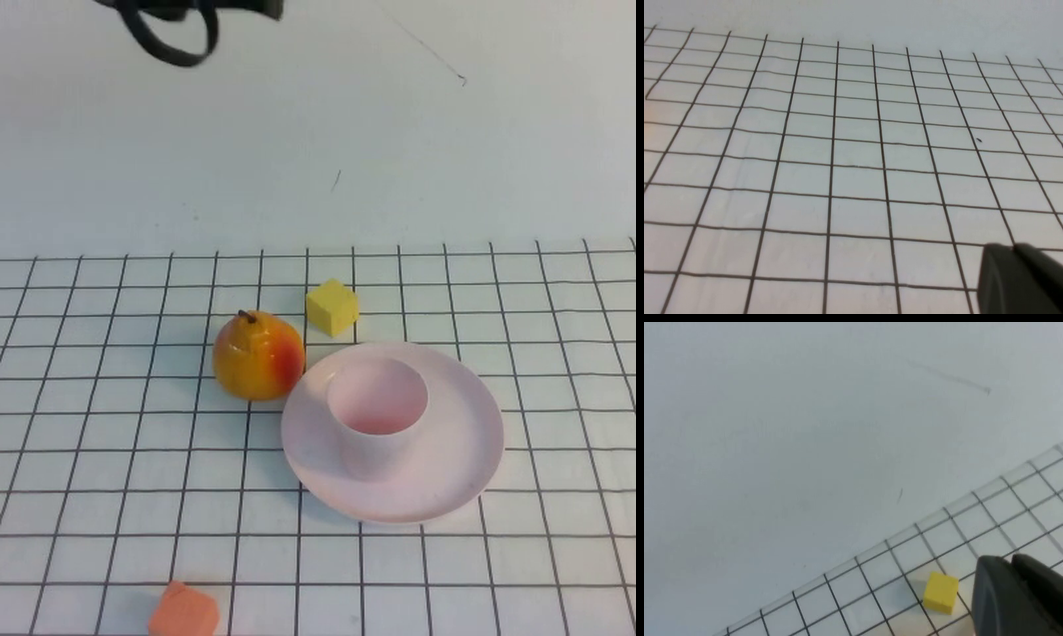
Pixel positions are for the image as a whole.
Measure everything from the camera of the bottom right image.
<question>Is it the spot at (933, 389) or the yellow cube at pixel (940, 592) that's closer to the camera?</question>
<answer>the spot at (933, 389)</answer>
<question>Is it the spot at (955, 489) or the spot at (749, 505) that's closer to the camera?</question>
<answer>the spot at (749, 505)</answer>
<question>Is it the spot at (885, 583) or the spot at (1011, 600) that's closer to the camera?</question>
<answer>the spot at (1011, 600)</answer>
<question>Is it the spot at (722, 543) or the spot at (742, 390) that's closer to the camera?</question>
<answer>the spot at (742, 390)</answer>
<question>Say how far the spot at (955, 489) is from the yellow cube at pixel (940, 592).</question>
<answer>14.7cm</answer>
